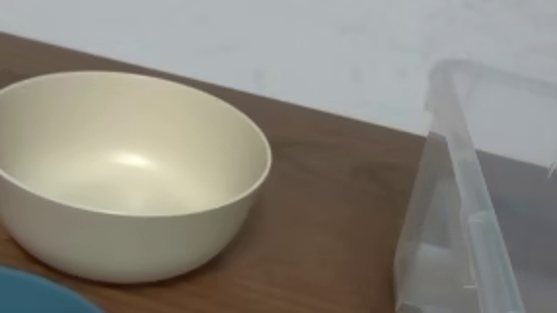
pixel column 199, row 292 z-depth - 35.7 cm.
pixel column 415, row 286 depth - 37.8 cm.
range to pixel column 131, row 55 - 61.3 cm.
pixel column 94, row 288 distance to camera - 34.2 cm.
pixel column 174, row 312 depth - 34.0 cm.
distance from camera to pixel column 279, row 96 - 61.4 cm.
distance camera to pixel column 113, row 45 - 61.1 cm.
